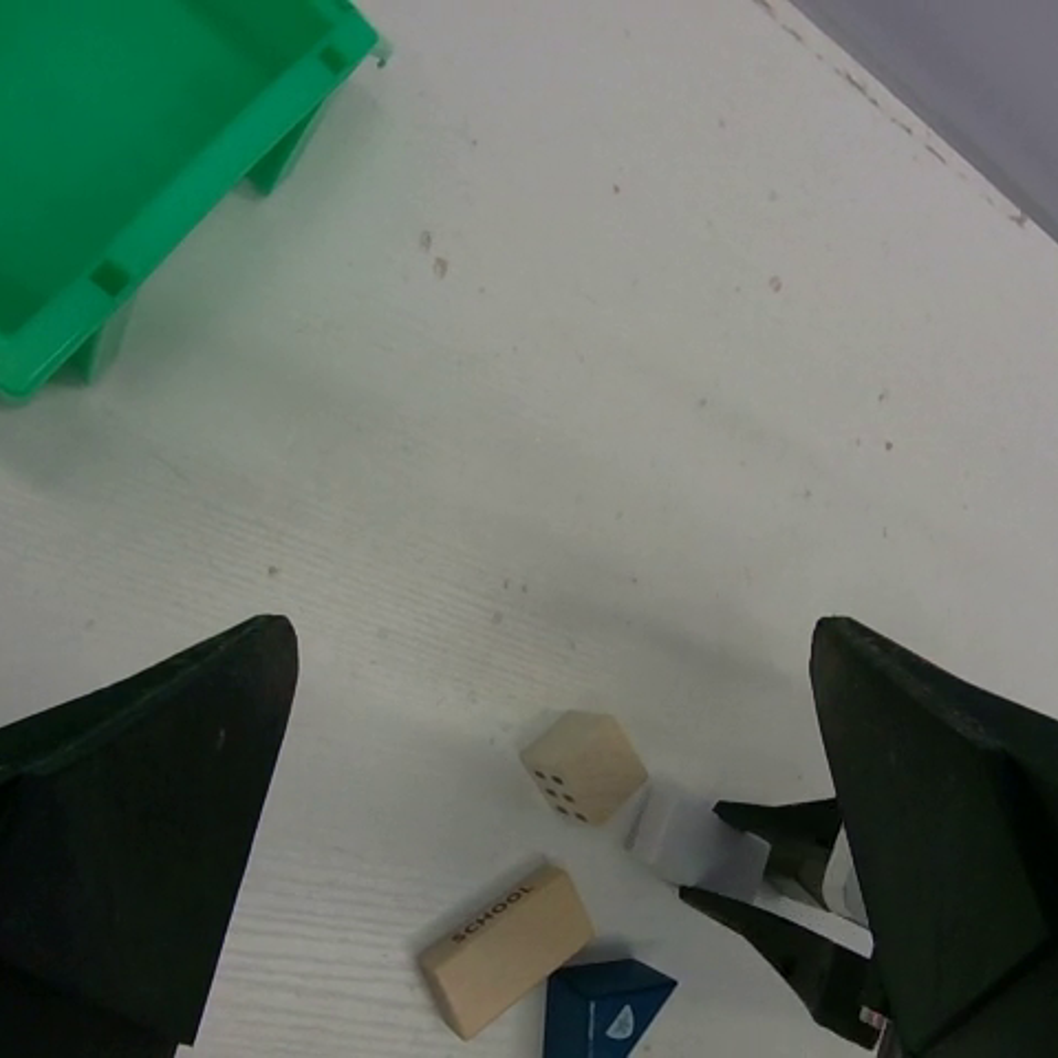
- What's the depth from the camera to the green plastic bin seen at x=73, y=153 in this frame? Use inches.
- 10.5 inches.
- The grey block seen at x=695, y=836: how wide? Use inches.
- 1.3 inches.
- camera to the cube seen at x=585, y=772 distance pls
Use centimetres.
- 30.9 centimetres.
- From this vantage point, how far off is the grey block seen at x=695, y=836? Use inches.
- 14.4 inches.
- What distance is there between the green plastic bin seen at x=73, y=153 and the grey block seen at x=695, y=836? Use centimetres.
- 33.9 centimetres.
